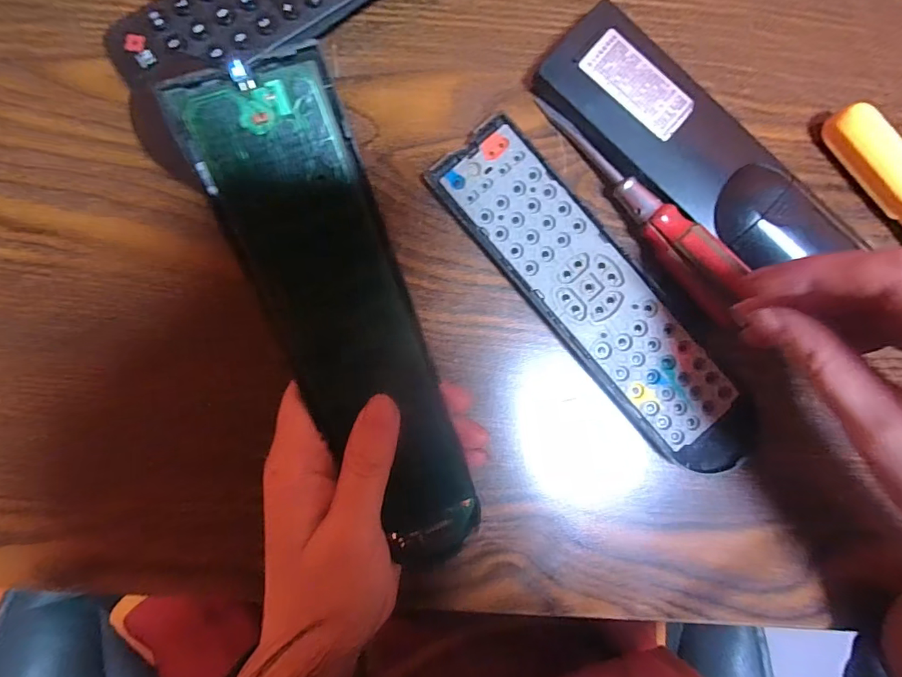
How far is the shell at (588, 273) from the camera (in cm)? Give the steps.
Edge pixels: (464, 147), (736, 464)
True size ≈ 20.2 cm
Size in pixels = √((736 − 464)² + (464 − 147)²) = 418 px
Focal length ≈ 440 px
Depth = focal length × true size / size in pixels = 440 × 20.2 / 418 = 21.3 cm
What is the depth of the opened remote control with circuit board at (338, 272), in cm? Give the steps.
Edge pixels: (233, 65), (423, 561)
True size ≈ 19.5 cm
Size in pixels = √((423 − 233)² + (561 − 65)²) = 531 px
Depth = focal length × true size / size in pixels = 440 × 19.5 / 531 = 16.2 cm
